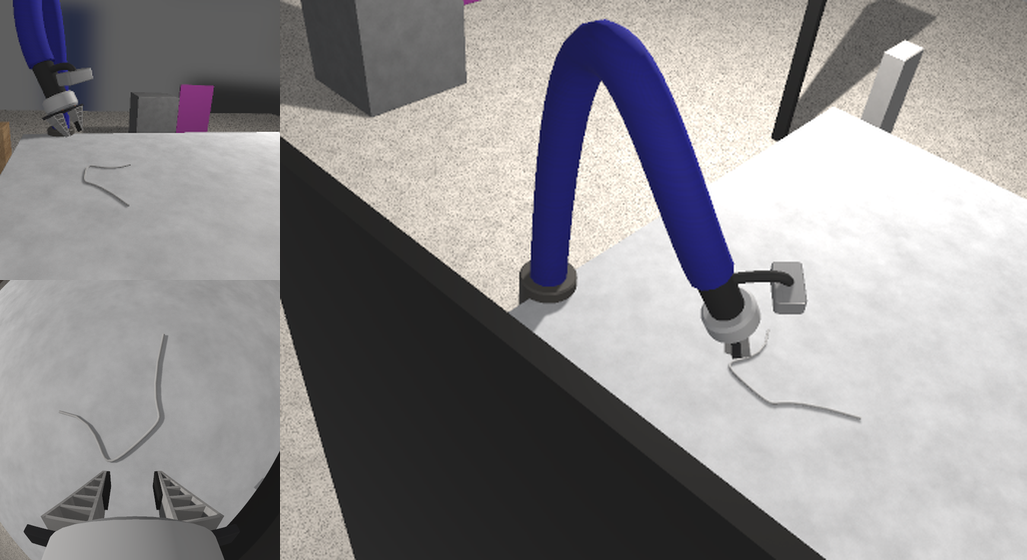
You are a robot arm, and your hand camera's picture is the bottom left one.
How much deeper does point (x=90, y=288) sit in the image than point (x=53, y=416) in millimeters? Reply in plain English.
36 millimeters, approximately.

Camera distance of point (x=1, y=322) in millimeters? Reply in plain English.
Roughly 290 millimeters.

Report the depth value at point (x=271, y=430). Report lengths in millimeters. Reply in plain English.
The depth is 187 millimeters.

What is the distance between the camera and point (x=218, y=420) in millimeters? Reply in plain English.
About 199 millimeters from the camera.

